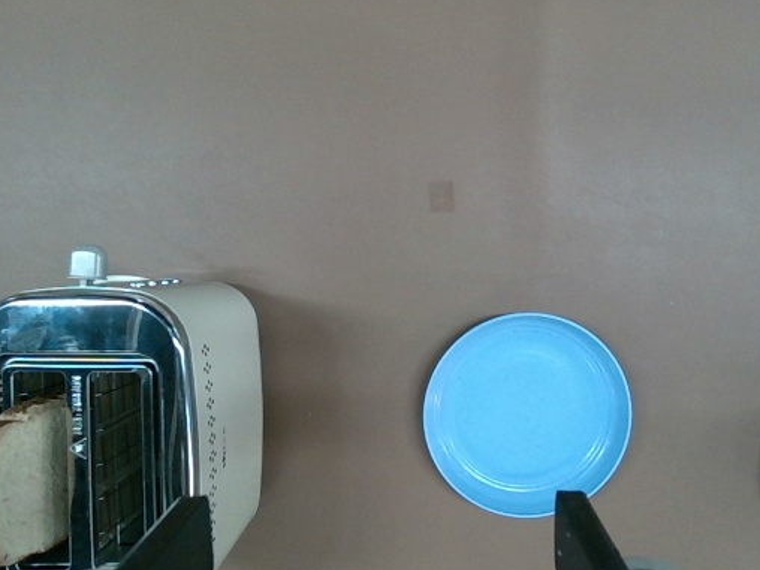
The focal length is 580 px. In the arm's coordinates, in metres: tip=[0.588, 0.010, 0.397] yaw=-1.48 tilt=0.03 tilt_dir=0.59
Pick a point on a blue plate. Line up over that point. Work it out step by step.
Blue plate: pixel (527, 416)
Where the gripper would land: (419, 321)
Gap right in the image ≈ 0.103 m
Gap up in the image ≈ -0.096 m
Image right, in the arm's axes = (cos(yaw), sin(yaw)) = (cos(-1.48), sin(-1.48)) = (0.091, -0.996)
Image up, in the arm's axes = (-sin(yaw), cos(yaw)) = (0.996, 0.091)
Move = gap right × image right + gap up × image up = 0.103 × (0.091, -0.996) + (-0.096) × (0.996, 0.091) = (-0.086, -0.111) m
Goal = tip + move = (0.588, 0.010) + (-0.086, -0.111) = (0.502, -0.101) m
Length of the move = √((-0.086)² + (-0.111)²) = 0.140 m
Lined up already (within 0.02 m)? 0.140 ≥ 0.02, so no
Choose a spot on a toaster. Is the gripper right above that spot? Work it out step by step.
Toaster: pixel (151, 361)
Where the gripper would land: (419, 321)
Gap right in the image ≈ -0.178 m
Gap up in the image ≈ 0.000 m
Image right, in the arm's axes = (cos(yaw), sin(yaw)) = (cos(-1.48), sin(-1.48)) = (0.091, -0.996)
Image up, in the arm's axes = (-sin(yaw), cos(yaw)) = (0.996, 0.091)
Move = gap right × image right + gap up × image up = -0.178 × (0.091, -0.996) + 0.000 × (0.996, 0.091) = (-0.016, 0.177) m
Goal = tip + move = (0.588, 0.010) + (-0.016, 0.177) = (0.572, 0.187) m
Length of the move = √((-0.016)² + 0.177²) = 0.178 m
Lined up (within 0.02 m)? 0.178 ≥ 0.02, so no
